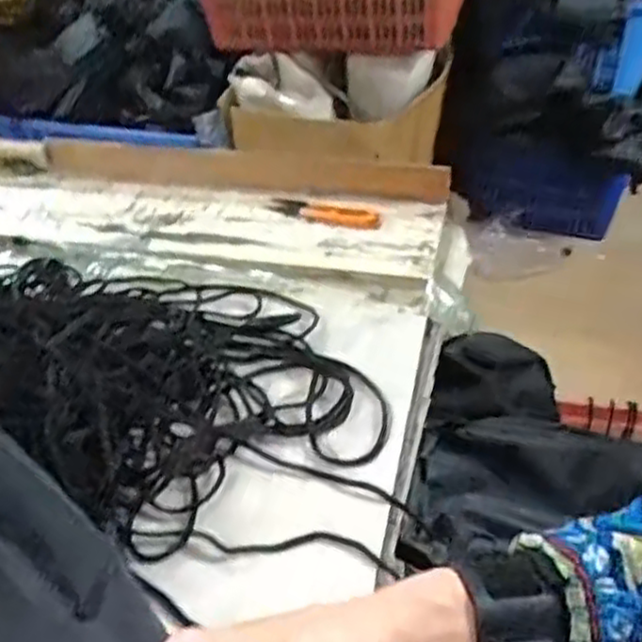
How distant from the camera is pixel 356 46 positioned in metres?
1.494

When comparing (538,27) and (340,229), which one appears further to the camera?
(538,27)

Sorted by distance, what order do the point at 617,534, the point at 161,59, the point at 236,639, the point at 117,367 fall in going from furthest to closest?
the point at 161,59 > the point at 117,367 > the point at 617,534 > the point at 236,639

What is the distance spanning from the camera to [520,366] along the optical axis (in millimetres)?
1015

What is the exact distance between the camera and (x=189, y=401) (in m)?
0.464

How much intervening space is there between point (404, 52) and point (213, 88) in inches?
17.51

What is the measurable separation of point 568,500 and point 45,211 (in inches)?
32.51

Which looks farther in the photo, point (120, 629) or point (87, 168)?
point (87, 168)

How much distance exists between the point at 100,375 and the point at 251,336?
113 millimetres

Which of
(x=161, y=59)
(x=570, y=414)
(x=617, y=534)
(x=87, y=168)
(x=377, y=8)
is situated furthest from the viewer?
(x=161, y=59)

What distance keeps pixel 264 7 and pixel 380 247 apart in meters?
1.024

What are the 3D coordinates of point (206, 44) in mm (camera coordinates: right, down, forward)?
(-246, -593, 1609)

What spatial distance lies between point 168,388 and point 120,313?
0.080 metres

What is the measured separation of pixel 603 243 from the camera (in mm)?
1753

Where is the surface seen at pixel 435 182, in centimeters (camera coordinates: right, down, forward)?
(9.2, -11.2, 60.8)

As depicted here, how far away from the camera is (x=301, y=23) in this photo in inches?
57.37

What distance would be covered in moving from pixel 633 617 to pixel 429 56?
1248mm

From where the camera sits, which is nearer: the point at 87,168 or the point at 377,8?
the point at 87,168

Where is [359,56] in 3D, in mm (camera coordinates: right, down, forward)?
(77, -537, 1533)

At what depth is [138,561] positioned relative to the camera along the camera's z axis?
1.270 feet

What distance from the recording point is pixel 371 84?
1.598 meters

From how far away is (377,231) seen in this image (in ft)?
1.968

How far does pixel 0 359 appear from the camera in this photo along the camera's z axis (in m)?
0.429
